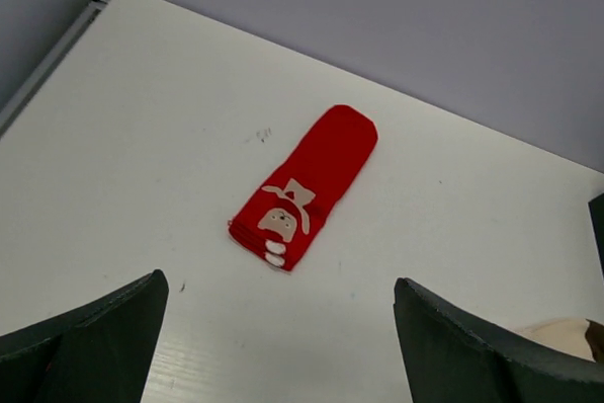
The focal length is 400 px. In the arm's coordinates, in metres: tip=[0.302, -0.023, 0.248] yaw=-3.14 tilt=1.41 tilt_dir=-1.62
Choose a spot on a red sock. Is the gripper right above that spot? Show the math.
Red sock: pixel (281, 219)
Where the gripper would land: (211, 386)
Error right in the image ≈ 0.053 m
Error up in the image ≈ 0.173 m
Image right, in the arm's axes = (cos(yaw), sin(yaw)) = (cos(-3.14), sin(-3.14)) = (-1.000, -0.002)
Image up, in the arm's axes = (-sin(yaw), cos(yaw)) = (0.002, -1.000)
Move = error right · image right + error up · image up = 0.053 · (-1.000, -0.002) + 0.173 · (0.002, -1.000) = (-0.053, -0.173) m
Goal = tip + move = (0.302, -0.023) + (-0.053, -0.173) = (0.249, -0.196) m
Length of the move = √((-0.053)² + (-0.173)²) = 0.181 m
Lined up (within 0.02 m)? 0.181 ≥ 0.02, so no
